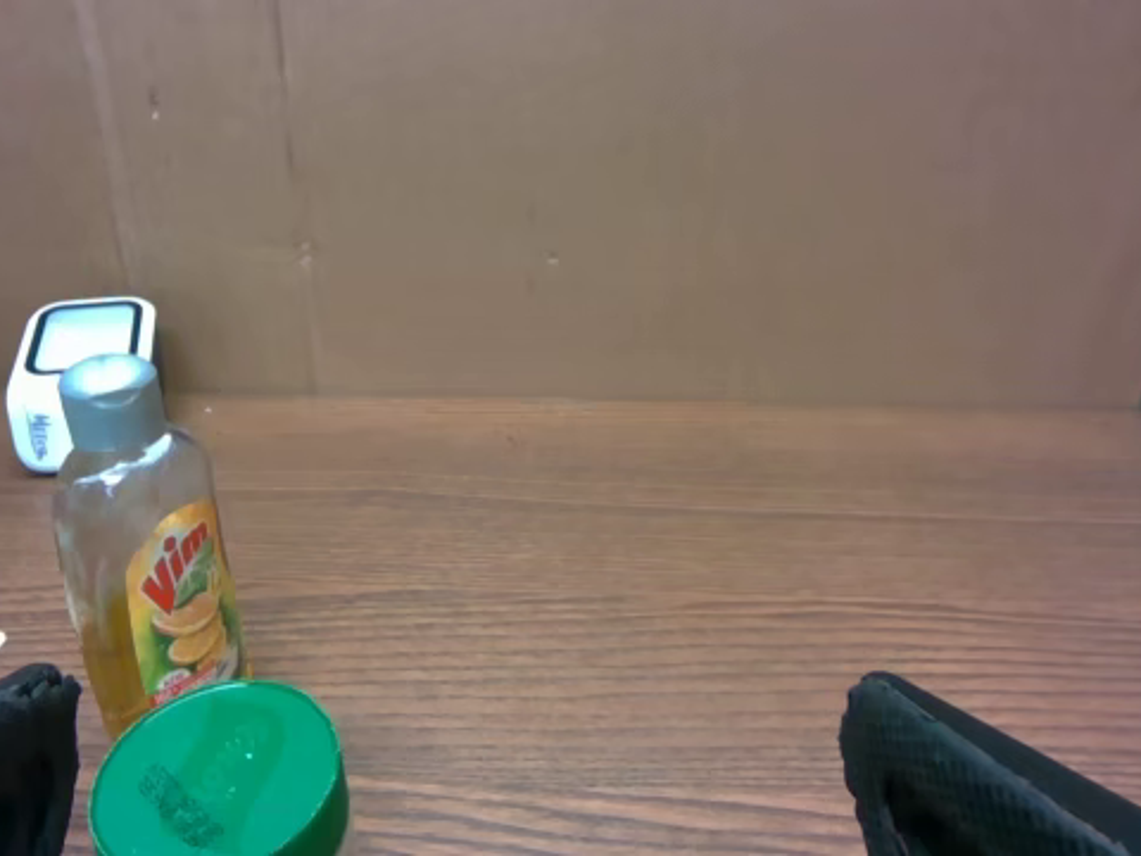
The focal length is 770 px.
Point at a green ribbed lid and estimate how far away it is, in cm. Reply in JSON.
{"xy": [222, 776], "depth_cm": 20.7}
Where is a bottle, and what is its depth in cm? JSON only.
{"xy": [136, 510], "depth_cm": 26.2}
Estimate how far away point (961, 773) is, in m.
0.07
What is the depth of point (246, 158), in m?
0.57
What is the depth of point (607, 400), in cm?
62.8
